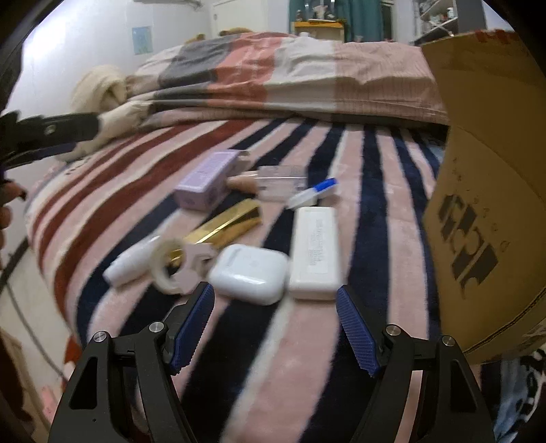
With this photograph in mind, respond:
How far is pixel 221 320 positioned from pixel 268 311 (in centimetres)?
3.0

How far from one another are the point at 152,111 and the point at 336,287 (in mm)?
662

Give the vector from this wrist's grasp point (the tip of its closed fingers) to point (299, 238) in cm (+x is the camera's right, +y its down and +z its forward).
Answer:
(1.8, -3.3, 2.2)

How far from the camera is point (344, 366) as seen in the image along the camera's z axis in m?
0.095

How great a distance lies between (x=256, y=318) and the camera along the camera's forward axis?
0.404 feet

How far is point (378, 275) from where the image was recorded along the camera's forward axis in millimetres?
138

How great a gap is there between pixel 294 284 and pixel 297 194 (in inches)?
3.96

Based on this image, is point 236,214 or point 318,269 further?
point 236,214

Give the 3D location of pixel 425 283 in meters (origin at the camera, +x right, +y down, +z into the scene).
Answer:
(0.118, 0.039, 0.128)

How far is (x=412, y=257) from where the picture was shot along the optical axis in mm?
147

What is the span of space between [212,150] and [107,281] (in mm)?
256

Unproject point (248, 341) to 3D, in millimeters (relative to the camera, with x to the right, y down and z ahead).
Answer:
(-14, 64, 112)

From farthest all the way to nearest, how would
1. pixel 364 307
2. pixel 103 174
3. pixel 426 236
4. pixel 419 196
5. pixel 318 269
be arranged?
pixel 103 174, pixel 419 196, pixel 426 236, pixel 318 269, pixel 364 307

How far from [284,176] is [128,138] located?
0.541 meters

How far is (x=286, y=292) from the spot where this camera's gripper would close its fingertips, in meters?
0.011

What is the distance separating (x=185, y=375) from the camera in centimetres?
9.4

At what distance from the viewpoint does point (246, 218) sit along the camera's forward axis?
177 mm

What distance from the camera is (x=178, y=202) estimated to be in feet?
0.707

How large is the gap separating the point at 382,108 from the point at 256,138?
11.05 inches

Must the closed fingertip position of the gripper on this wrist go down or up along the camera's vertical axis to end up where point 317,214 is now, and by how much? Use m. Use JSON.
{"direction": "up", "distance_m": 0.051}

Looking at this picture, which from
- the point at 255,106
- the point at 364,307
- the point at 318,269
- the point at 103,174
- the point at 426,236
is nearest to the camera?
the point at 364,307

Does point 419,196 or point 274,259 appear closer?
point 274,259

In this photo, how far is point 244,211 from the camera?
0.176 m

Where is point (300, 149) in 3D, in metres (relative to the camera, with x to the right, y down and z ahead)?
(0.042, -0.128, 0.304)

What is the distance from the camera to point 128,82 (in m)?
0.459

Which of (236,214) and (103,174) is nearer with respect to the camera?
(236,214)

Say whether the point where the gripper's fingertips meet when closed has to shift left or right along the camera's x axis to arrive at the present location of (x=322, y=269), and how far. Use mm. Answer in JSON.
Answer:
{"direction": "right", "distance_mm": 31}
